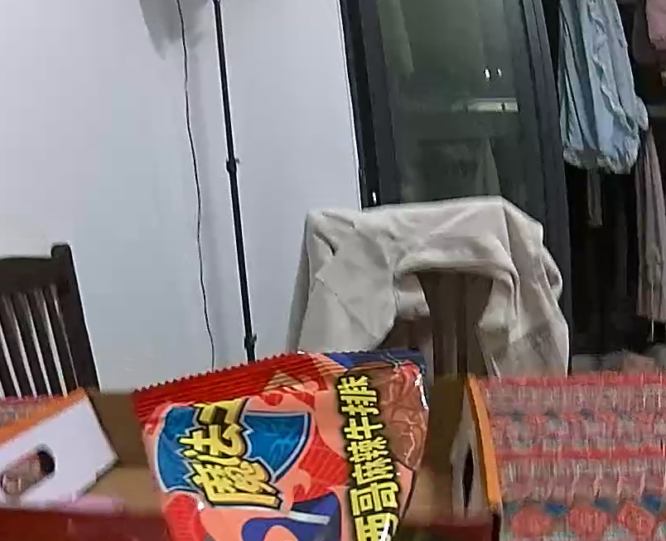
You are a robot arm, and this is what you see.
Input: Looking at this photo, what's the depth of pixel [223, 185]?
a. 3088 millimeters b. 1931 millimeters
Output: b
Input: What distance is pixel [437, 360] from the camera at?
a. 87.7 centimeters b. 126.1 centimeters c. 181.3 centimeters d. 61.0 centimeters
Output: b
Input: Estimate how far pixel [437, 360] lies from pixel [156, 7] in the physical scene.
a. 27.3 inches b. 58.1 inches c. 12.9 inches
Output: b
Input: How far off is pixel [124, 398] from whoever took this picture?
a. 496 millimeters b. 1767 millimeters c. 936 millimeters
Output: a
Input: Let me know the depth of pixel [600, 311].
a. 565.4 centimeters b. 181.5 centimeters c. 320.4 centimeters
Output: c
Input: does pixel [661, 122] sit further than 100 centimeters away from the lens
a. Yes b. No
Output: a
